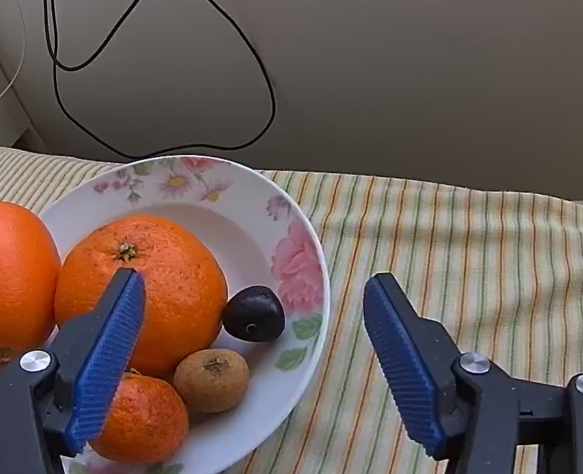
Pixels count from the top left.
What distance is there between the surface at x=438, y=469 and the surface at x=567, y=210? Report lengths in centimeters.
14.9cm
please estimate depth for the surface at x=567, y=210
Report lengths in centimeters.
19.8cm
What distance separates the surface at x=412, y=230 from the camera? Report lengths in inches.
8.3in
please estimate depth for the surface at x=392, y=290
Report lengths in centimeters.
10.9cm
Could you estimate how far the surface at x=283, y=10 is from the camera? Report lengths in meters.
0.346m
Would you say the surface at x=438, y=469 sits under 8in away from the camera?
Yes
